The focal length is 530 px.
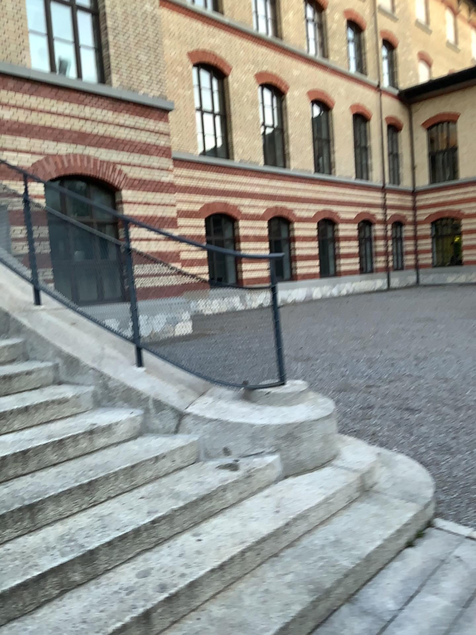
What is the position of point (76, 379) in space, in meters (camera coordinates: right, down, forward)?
(-1.01, 0.44, 3.33)

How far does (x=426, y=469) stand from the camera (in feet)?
12.6

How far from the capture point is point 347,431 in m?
4.55

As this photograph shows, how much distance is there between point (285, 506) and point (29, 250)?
9.24 ft

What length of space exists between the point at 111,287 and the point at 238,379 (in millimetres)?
1076

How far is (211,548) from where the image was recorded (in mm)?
2314

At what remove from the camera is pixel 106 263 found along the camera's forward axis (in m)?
3.62

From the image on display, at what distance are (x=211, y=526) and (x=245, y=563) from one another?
9.2 inches

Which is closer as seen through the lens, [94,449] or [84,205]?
[94,449]

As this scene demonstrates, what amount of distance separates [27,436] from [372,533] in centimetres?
182

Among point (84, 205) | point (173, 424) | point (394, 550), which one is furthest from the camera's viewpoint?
point (84, 205)

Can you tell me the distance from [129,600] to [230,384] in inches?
63.3

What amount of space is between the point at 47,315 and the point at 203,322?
1173mm

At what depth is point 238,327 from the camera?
11.1 ft

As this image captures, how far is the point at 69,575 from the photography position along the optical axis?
2.07m

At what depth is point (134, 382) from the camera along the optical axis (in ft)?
10.6

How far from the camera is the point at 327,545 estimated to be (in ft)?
8.34

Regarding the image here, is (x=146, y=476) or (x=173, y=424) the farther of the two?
(x=173, y=424)

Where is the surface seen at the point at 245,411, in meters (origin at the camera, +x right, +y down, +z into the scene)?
(0.05, 0.60, 3.14)

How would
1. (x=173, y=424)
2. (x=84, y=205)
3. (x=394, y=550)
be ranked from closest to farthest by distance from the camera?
1. (x=394, y=550)
2. (x=173, y=424)
3. (x=84, y=205)

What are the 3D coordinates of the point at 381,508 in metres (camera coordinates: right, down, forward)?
(0.79, 1.08, 2.88)

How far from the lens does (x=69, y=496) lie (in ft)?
8.07

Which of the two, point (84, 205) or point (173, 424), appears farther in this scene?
point (84, 205)
